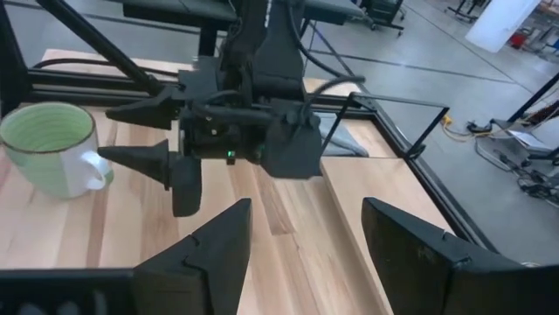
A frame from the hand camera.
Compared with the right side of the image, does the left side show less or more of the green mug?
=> more
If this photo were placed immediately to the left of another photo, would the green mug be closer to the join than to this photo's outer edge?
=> no
